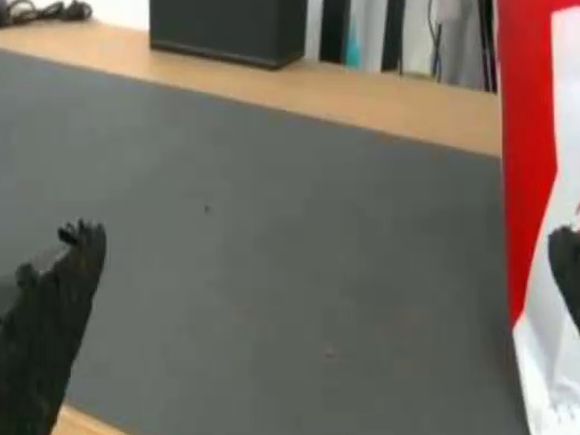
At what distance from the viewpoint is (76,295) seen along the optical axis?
11.2 centimetres

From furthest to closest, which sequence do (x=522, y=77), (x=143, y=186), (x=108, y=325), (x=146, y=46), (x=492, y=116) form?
(x=146, y=46) > (x=492, y=116) > (x=143, y=186) > (x=108, y=325) > (x=522, y=77)

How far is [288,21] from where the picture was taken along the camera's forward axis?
2.505 feet

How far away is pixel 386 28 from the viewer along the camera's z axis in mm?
1484

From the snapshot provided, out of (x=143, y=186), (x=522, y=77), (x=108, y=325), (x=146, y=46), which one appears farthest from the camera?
(x=146, y=46)

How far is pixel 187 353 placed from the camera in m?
0.284

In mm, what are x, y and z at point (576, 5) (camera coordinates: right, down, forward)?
(107, -60, 207)

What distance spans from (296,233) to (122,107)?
0.276m

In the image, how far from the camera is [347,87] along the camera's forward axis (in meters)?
0.720

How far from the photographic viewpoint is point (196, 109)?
59.6 cm

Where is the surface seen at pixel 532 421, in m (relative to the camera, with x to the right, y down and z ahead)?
(0.106, 0.067, 0.235)

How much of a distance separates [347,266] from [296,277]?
0.037 m

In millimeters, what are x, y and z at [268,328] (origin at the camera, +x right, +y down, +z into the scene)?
(-12, 47, 305)

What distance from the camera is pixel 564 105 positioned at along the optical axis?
0.698ft

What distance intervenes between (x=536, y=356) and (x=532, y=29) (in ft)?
0.336

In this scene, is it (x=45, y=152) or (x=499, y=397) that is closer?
(x=499, y=397)

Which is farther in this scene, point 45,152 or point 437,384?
point 45,152

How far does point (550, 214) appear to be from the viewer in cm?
22.0

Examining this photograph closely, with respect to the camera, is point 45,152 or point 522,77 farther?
point 45,152

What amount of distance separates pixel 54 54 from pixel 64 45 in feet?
0.202

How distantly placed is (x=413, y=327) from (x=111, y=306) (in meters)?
0.174

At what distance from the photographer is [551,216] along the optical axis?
0.220 meters

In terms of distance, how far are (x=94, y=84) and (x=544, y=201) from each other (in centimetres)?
54.9
